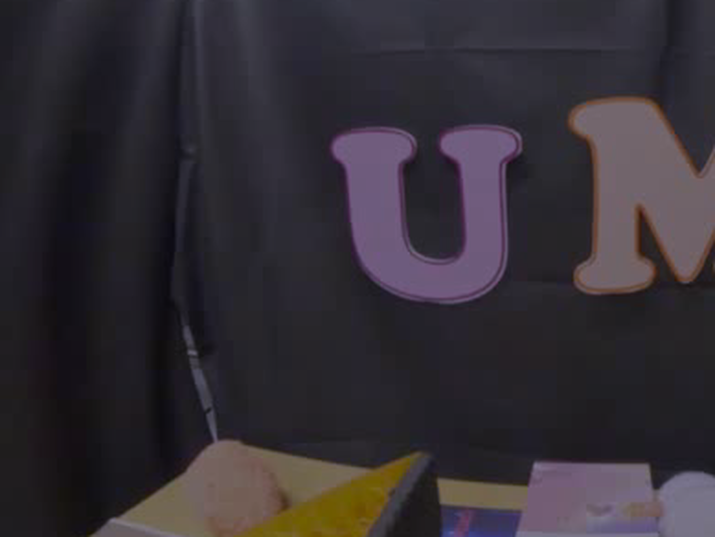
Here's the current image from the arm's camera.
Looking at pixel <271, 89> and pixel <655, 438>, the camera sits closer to pixel <655, 438>.
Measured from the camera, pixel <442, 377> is 97.8 centimetres away.
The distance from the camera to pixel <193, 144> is 110.5 centimetres.
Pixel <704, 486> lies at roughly 56.2 centimetres from the camera.
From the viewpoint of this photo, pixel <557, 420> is 90.2 centimetres away.
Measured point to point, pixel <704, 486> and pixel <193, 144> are 103.7 centimetres apart.
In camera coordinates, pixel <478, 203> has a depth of 90.1 centimetres.
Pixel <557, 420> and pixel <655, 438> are 16.0 centimetres apart.
